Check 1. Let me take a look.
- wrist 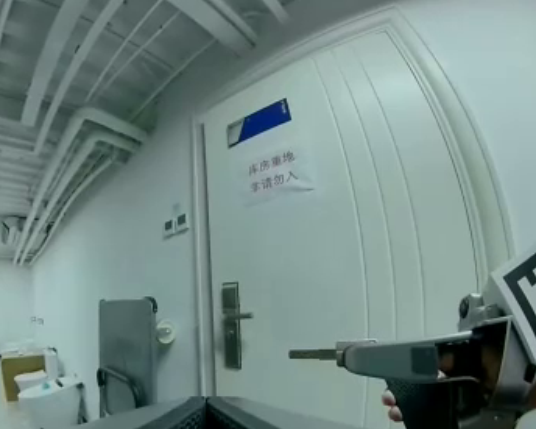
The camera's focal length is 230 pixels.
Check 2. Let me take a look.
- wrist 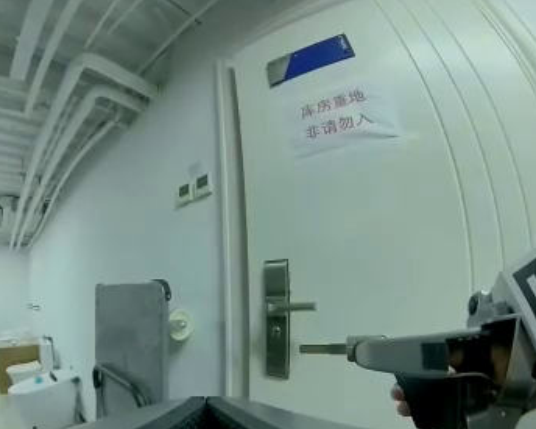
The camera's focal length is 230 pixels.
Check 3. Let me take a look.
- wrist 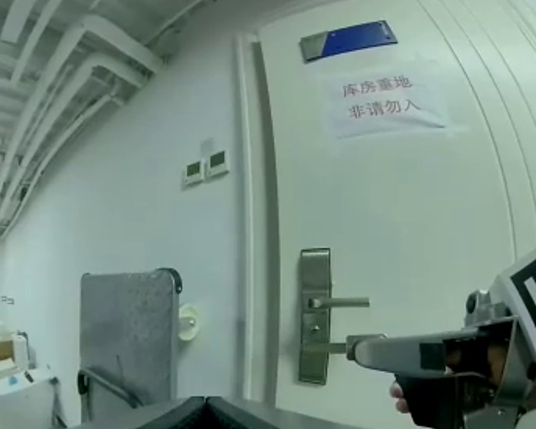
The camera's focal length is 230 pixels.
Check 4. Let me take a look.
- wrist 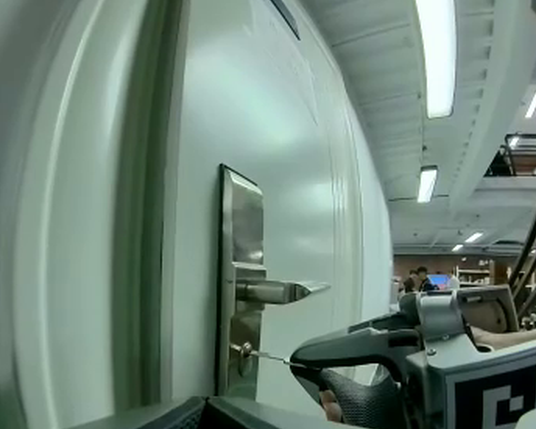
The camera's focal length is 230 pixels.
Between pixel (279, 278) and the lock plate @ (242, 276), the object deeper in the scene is pixel (279, 278).
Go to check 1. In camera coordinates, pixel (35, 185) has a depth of 2025 mm.
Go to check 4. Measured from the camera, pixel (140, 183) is 174 mm away.
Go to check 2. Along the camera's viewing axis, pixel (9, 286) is 2635 mm out.
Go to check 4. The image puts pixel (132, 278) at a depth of 151 mm.
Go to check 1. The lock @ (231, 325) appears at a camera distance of 801 mm.
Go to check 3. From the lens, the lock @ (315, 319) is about 533 mm away.
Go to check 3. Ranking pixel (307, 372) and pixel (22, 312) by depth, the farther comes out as pixel (22, 312).
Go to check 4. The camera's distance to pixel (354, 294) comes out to 873 mm.
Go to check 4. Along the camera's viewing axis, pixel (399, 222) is 3640 mm out.
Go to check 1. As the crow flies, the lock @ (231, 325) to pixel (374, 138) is 800 mm.
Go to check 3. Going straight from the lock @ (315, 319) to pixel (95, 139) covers 1747 mm.
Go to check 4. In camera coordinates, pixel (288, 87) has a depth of 493 mm.
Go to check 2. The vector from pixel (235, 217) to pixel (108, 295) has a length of 703 mm.
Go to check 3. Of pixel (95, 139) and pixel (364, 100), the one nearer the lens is pixel (364, 100).
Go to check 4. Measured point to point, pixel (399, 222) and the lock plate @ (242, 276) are 3979 mm apart.
